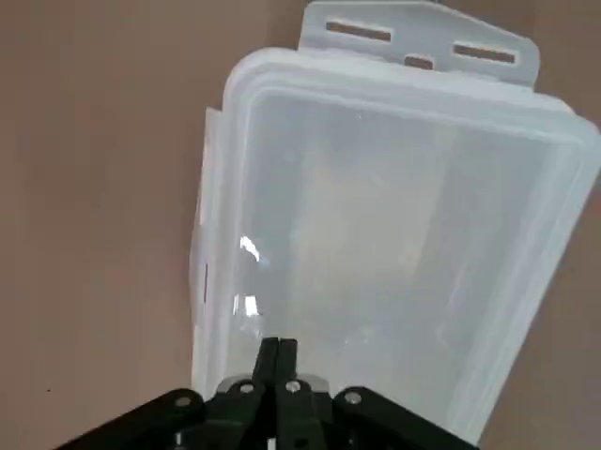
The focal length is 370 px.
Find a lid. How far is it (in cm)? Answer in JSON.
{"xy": [391, 206], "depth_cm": 25.1}
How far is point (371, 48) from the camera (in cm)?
14.6
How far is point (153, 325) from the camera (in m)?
0.321
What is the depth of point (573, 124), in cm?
13.2
